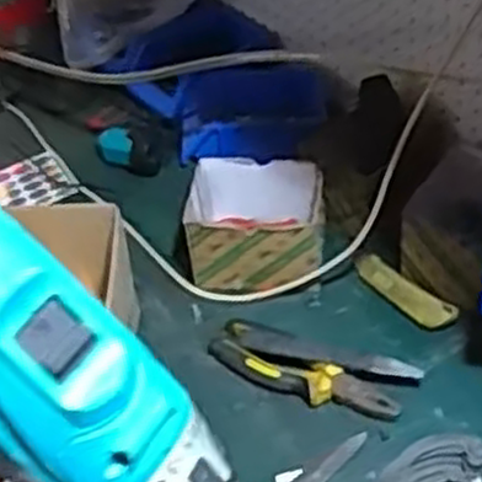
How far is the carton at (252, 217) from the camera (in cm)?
98.4
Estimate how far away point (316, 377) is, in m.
0.876
